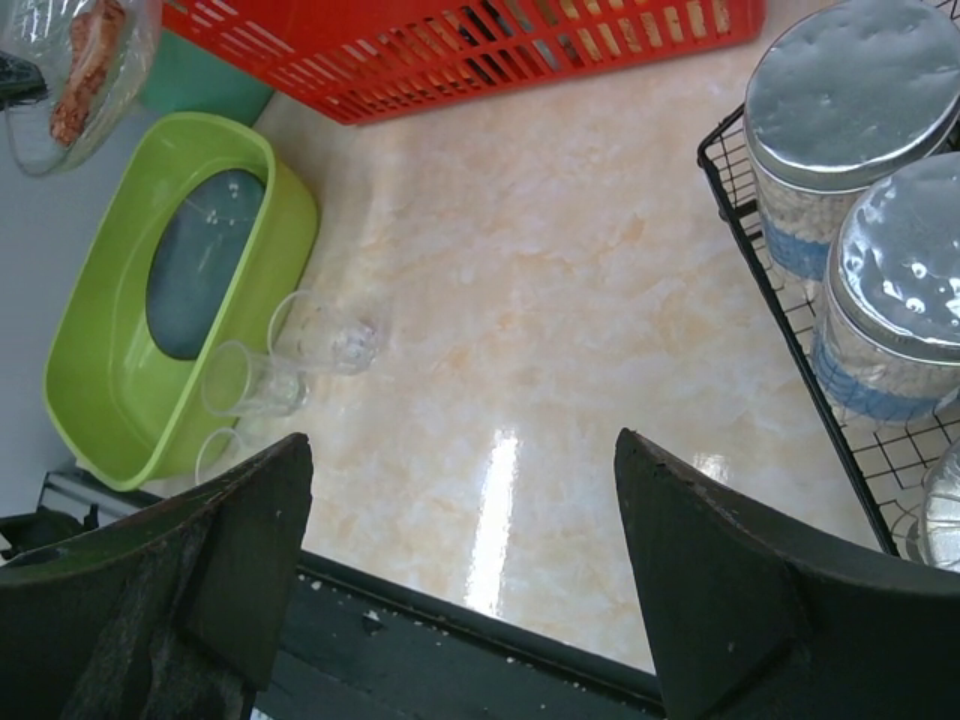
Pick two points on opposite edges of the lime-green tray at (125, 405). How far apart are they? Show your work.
Physical size ≈ 35.3 cm
Edge pixels: (94, 474), (255, 134)
Size in the image = √((255 − 94)² + (474 − 134)²) = 376 px
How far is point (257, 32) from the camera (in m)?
0.430
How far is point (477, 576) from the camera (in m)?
0.411
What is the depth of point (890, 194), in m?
0.164
